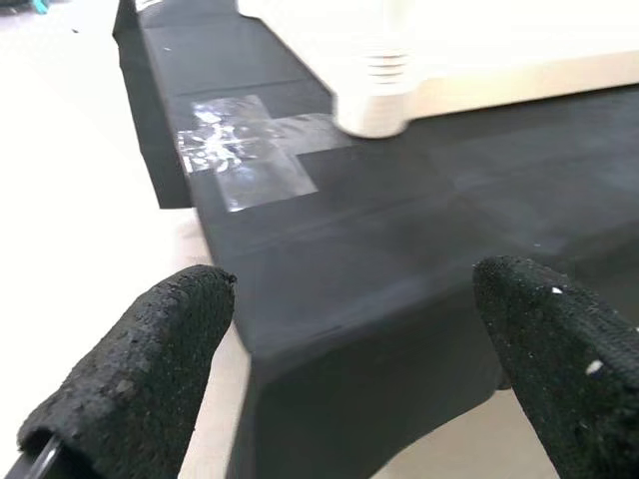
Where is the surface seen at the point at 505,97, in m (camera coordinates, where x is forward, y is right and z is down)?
(0.297, 0.134, -0.105)

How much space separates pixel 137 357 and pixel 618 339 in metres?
0.073

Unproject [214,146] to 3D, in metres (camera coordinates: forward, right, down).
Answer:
(0.263, -0.071, -0.061)

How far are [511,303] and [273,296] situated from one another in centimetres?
11.0

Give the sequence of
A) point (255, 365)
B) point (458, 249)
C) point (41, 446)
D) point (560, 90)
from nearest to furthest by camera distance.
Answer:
point (41, 446)
point (255, 365)
point (458, 249)
point (560, 90)

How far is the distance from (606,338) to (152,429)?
0.233 ft

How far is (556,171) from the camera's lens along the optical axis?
25.6 cm

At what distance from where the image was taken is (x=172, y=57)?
14.91 inches

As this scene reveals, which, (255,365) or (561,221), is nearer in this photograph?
(255,365)

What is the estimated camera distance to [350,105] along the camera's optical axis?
0.850 feet

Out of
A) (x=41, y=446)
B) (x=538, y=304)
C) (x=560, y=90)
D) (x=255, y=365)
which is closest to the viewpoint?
(x=41, y=446)

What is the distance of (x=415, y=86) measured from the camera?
0.876 ft

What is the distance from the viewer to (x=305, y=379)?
0.165m

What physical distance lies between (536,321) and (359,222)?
14.2cm

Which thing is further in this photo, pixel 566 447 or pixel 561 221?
pixel 561 221

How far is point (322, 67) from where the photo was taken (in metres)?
0.327

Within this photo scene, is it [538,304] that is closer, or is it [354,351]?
[538,304]

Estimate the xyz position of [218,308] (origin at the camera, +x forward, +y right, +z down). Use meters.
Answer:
(0.094, -0.025, 0.016)

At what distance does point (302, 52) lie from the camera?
14.34 inches

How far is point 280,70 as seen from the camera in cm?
36.0

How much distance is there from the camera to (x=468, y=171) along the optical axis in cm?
25.1

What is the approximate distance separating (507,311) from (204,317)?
0.064m

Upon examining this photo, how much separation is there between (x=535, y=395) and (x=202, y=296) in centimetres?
6.8
